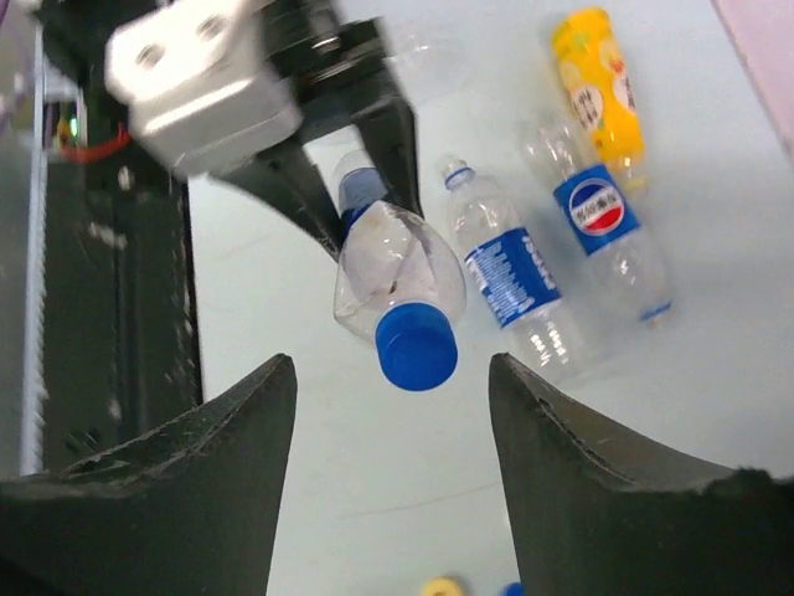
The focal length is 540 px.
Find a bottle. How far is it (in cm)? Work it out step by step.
Pixel: (401, 279)
Endpoints: (339, 270), (461, 272)
Size in pixels = sqrt((461 - 339)**2 + (272 - 270)**2) = 122 px
Real size ~ 5.6 cm
Distance from the camera = focal length * real size / size in pixels = 540 * 5.6 / 122 = 24.8 cm
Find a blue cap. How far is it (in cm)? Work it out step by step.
Pixel: (416, 344)
Endpoints: (406, 305), (427, 389)
Size in pixels = sqrt((427 - 406)**2 + (389 - 305)**2) = 87 px
Real size ~ 3.2 cm
Distance from the camera = focal length * real size / size in pixels = 540 * 3.2 / 87 = 19.9 cm
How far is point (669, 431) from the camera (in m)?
0.502
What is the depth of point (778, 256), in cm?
59.6
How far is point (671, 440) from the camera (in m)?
0.499
